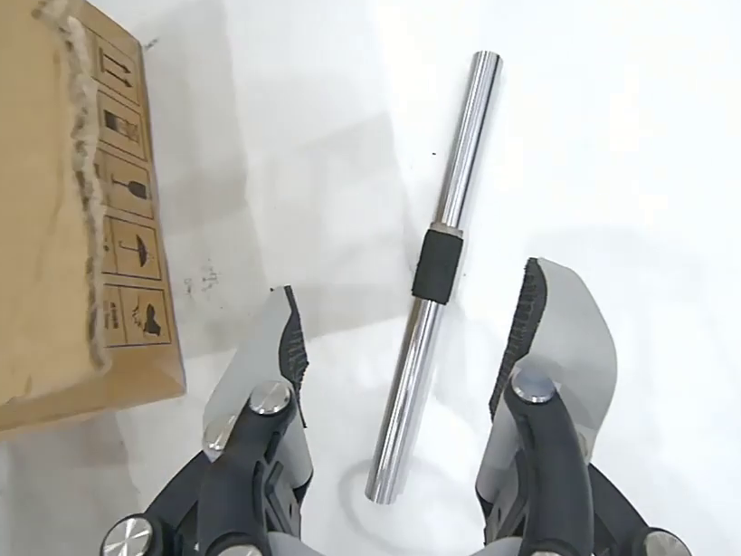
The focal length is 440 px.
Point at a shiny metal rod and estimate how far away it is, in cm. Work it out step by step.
Location: (452, 181)
Edge pixels: (379, 503), (490, 52)
Size in pixels = √((490 - 379)² + (503 - 52)²) = 464 px
True size ≈ 22.2 cm
Depth = focal length × true size / size in pixels = 440 × 22.2 / 464 = 21.1 cm
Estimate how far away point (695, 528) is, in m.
0.181
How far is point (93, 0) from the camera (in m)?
0.285
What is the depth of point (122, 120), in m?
0.247
